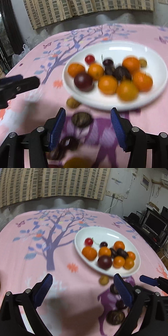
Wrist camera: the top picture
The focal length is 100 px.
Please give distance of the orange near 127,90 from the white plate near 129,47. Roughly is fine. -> ~8 inches.
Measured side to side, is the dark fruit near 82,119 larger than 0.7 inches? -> Yep.
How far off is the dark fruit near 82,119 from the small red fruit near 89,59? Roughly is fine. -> ~7 inches.
